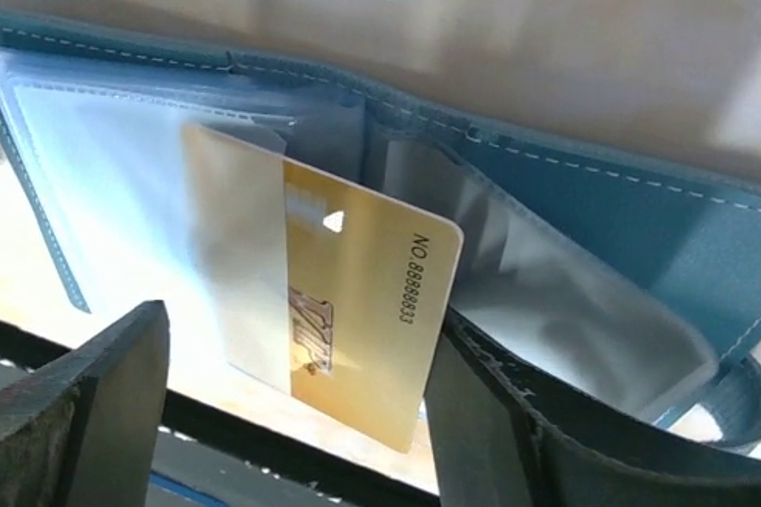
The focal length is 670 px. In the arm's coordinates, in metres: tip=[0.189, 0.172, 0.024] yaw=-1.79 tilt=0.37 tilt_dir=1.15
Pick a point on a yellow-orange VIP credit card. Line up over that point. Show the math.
Yellow-orange VIP credit card: at (367, 260)
Where the gripper would land: (293, 311)
Gap right in the picture ≈ 0.017 m
Gap up in the picture ≈ 0.031 m
Picture right, in the arm's axes = (cos(yaw), sin(yaw)) = (cos(-1.79), sin(-1.79)) = (-0.217, -0.976)
Picture up, in the arm's axes = (-sin(yaw), cos(yaw)) = (0.976, -0.217)
Move = gap right × picture right + gap up × picture up = 0.017 × (-0.217, -0.976) + 0.031 × (0.976, -0.217) = (0.027, -0.023) m
New position = tip + move = (0.189, 0.172) + (0.027, -0.023) = (0.216, 0.149) m
Distance to move = √(0.027² + (-0.023)²) = 0.035 m
Lined up to begin with (within 0.02 m)? 0.035 ≥ 0.02, so no
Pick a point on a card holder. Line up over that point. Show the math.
Card holder: at (723, 244)
Where the gripper would land: (293, 311)
Gap right in the picture ≈ 0.071 m
Gap up in the picture ≈ 0.044 m
Picture right, in the arm's axes = (cos(yaw), sin(yaw)) = (cos(-1.79), sin(-1.79)) = (-0.217, -0.976)
Picture up, in the arm's axes = (-sin(yaw), cos(yaw)) = (0.976, -0.217)
Move = gap right × picture right + gap up × picture up = 0.071 × (-0.217, -0.976) + 0.044 × (0.976, -0.217) = (0.028, -0.079) m
New position = tip + move = (0.189, 0.172) + (0.028, -0.079) = (0.217, 0.093) m
Distance to move = √(0.028² + (-0.079)²) = 0.084 m
Lined up to begin with (within 0.02 m)? 0.084 ≥ 0.02, so no
